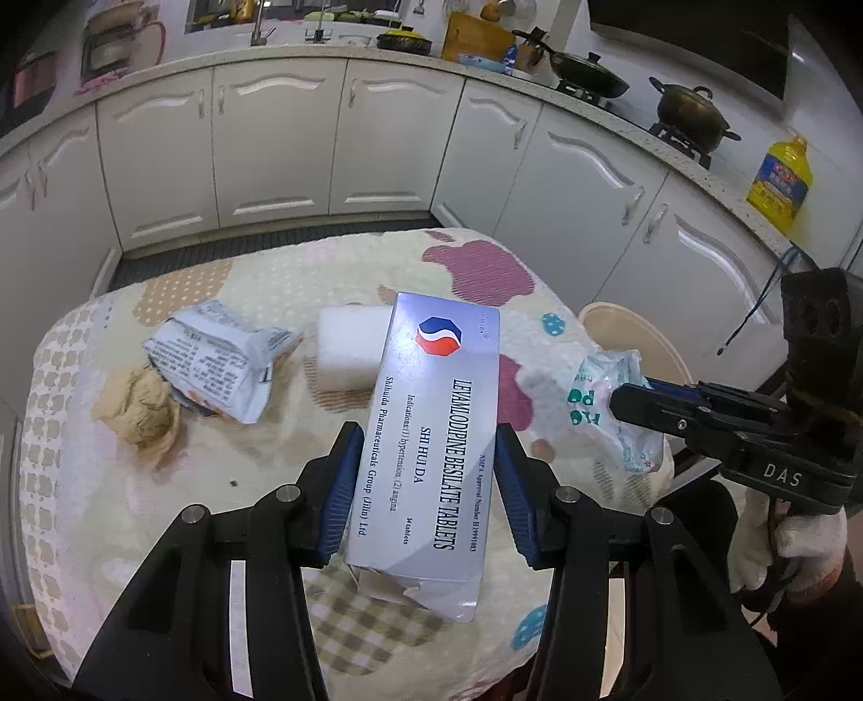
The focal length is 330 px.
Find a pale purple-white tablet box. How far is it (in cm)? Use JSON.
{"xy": [432, 448], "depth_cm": 10.8}
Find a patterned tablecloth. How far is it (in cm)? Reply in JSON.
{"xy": [270, 281], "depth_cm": 28.6}
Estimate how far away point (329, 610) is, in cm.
13.6
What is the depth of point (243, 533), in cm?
6.4
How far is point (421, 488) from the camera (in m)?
0.101
